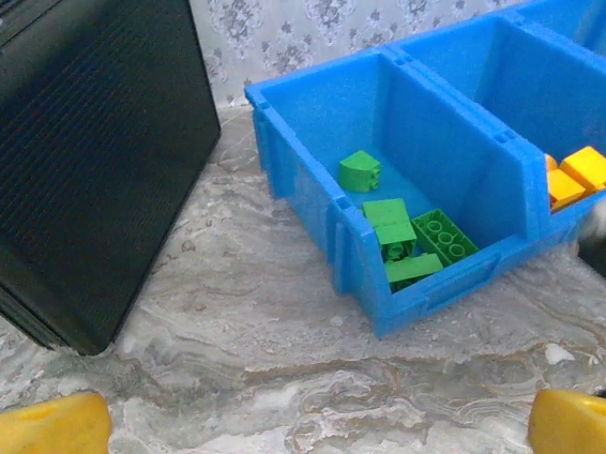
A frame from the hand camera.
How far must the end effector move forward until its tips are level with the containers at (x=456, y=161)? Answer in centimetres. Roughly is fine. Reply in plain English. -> About 31cm, forward only.
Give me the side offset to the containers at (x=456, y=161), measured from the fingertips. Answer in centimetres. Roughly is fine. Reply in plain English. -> For the containers at (x=456, y=161): 13cm right.
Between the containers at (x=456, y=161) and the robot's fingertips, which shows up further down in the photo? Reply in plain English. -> In the photo, the robot's fingertips appear further down.
